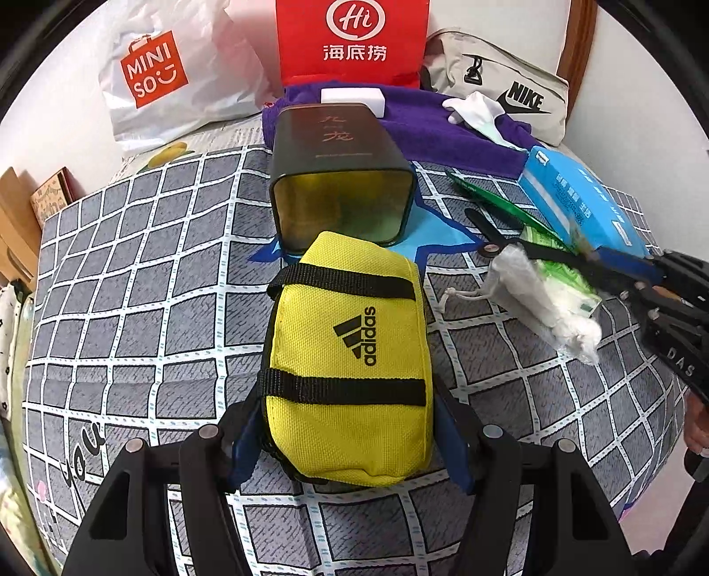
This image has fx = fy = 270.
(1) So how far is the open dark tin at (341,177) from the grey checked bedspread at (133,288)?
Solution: About 163 millimeters apart.
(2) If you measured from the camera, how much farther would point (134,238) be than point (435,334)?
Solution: Around 32 millimeters, I think.
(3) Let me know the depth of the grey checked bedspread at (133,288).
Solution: It's 151 millimeters away.
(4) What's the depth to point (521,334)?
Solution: Looks like 146 millimeters.
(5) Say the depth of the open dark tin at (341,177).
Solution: Roughly 128 millimeters from the viewpoint.
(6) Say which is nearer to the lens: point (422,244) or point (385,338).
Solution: Point (385,338), I think.
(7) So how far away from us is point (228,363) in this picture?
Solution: Its depth is about 127 millimeters.
